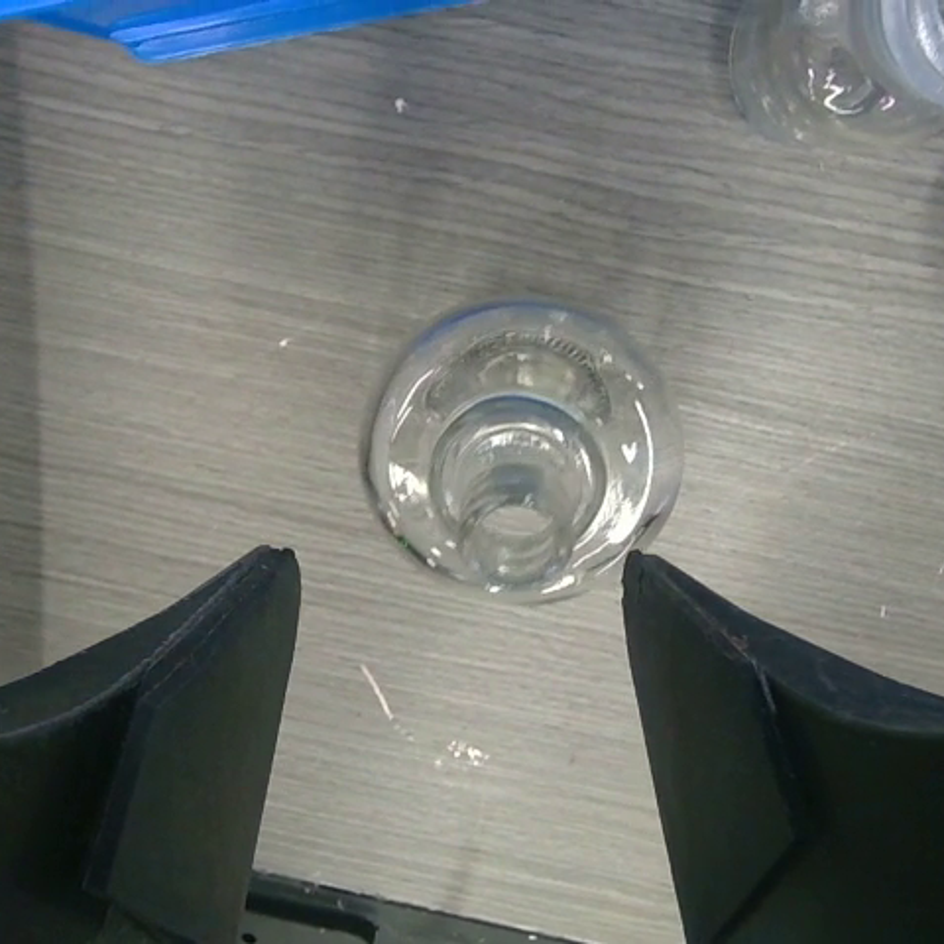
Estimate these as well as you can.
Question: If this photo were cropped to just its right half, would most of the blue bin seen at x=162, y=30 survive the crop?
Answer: no

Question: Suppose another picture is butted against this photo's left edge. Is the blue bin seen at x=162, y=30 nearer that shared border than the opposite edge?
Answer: yes

